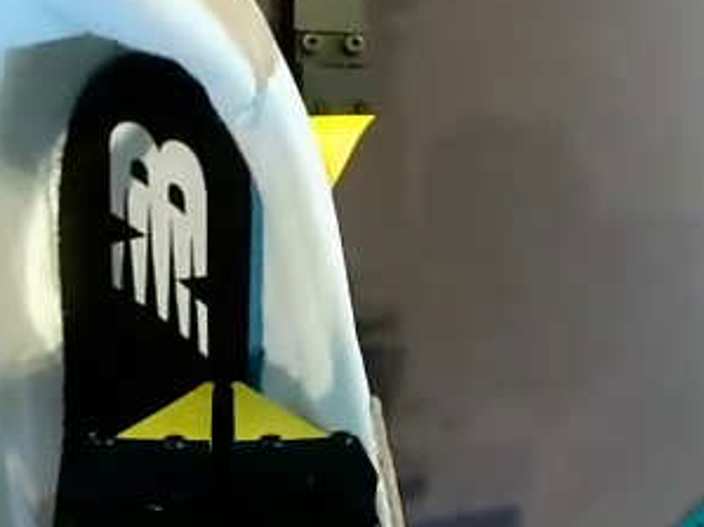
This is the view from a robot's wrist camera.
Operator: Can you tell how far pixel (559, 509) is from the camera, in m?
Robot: 0.232 metres
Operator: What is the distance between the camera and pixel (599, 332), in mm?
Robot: 216 millimetres
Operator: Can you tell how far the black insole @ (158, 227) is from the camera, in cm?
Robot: 11.8 centimetres
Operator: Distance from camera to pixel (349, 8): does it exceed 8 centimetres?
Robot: Yes
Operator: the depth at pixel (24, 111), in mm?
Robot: 87 millimetres
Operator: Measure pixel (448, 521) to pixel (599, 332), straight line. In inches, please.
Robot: 4.3 inches
